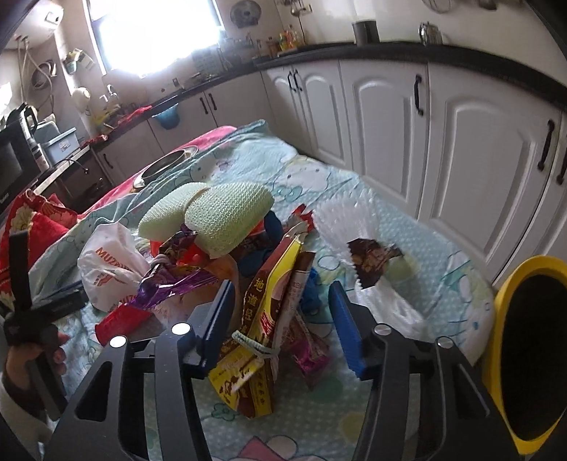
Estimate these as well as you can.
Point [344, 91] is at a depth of 75.6 centimetres.
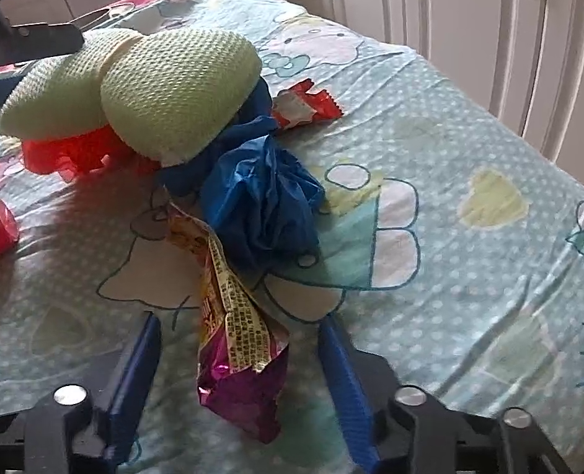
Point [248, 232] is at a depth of 12.5 centimetres.
